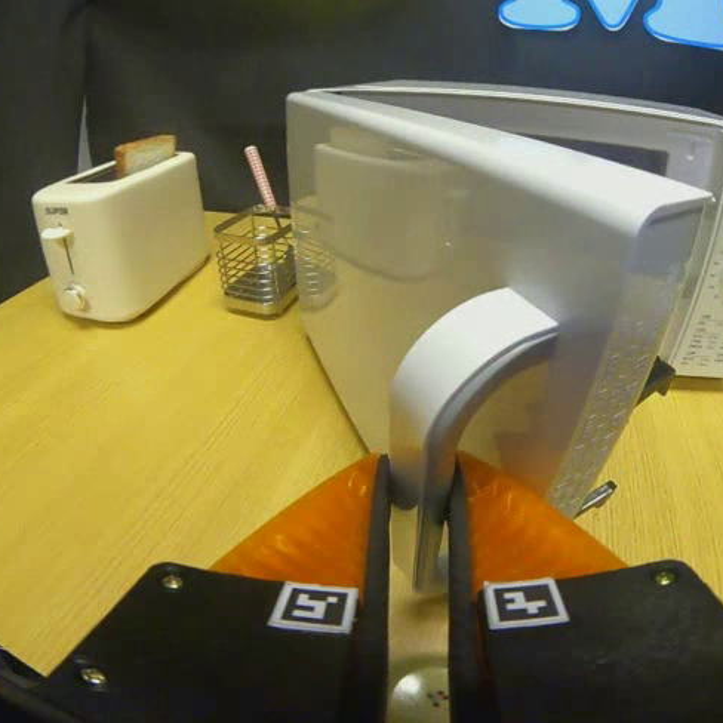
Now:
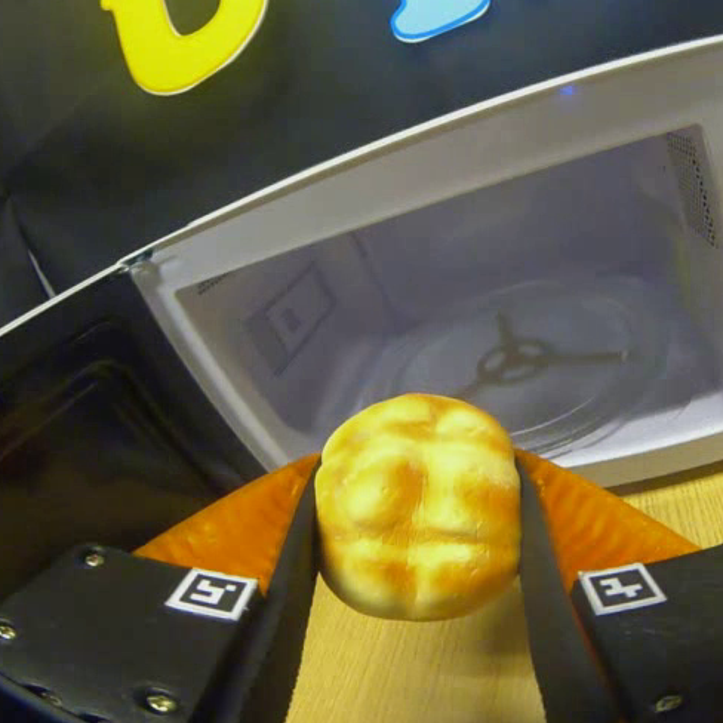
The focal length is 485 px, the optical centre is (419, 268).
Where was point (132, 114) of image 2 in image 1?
out of view
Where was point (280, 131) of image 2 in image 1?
[374, 46]
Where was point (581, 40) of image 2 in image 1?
[626, 76]
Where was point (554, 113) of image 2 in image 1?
[596, 123]
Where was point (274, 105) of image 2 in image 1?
[380, 26]
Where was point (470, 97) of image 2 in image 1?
[526, 80]
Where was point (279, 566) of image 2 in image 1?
on the gripper
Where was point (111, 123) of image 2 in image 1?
out of view
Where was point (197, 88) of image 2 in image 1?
out of view
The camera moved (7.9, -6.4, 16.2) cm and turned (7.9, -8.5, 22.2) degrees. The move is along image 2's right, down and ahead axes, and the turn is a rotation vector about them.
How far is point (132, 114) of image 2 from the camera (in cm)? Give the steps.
In image 1: out of view, so can't triangulate
Depth ≈ 59.2 cm
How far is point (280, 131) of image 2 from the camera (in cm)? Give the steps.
In image 1: (374, 46)
Lens distortion: too large to triangulate
Depth ≈ 55.2 cm
